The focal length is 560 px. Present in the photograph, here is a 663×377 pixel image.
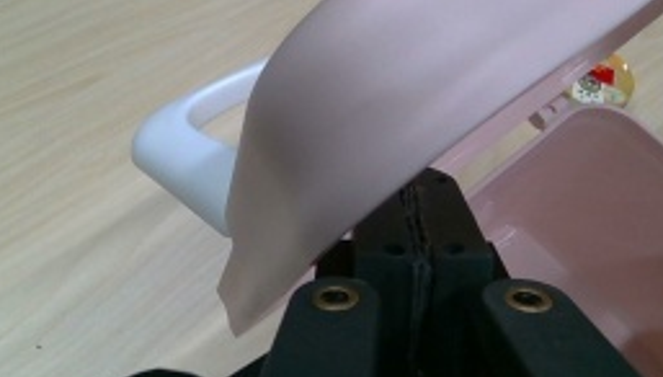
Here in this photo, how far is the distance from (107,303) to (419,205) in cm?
27.7

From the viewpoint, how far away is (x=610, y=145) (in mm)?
285

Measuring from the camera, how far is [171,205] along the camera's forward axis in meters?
0.362

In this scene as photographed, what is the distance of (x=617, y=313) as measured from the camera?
0.341 m

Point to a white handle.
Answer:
(192,138)

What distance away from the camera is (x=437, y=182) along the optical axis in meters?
0.114

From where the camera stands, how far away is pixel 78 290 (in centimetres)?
33.0

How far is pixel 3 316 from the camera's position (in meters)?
0.318

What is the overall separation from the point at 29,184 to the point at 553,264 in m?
0.340

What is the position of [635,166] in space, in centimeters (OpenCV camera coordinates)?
(15.7, -1.1, 28.2)

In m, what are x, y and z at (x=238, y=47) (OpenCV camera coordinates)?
(-0.071, -0.109, 0.435)

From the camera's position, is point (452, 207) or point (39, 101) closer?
point (452, 207)

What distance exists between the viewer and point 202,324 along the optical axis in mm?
328

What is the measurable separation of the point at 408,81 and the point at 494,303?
3.1cm

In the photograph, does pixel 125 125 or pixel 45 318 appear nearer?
pixel 45 318

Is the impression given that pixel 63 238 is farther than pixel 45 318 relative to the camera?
Yes

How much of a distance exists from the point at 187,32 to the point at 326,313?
407 mm

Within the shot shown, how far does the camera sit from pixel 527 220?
1.191 ft

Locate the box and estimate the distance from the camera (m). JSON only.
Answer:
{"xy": [659, 246], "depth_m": 0.295}
